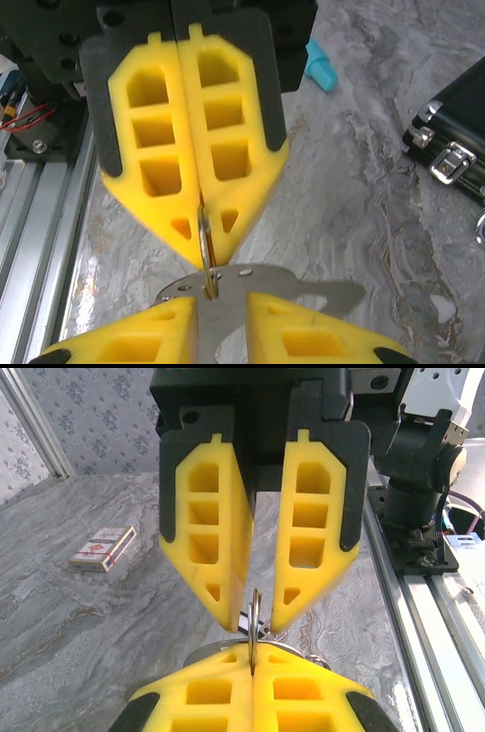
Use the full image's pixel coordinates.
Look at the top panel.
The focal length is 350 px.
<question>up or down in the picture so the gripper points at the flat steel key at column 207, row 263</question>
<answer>Camera frame says up.</answer>
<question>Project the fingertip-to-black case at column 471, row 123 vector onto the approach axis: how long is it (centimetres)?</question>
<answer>Close to 22.9 centimeters.</answer>
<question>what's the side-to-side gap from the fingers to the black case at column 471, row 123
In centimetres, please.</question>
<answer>22.2 centimeters to the right, approximately.</answer>
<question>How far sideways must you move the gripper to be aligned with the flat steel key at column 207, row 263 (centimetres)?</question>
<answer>Best guess: 0.4 centimeters to the left.</answer>
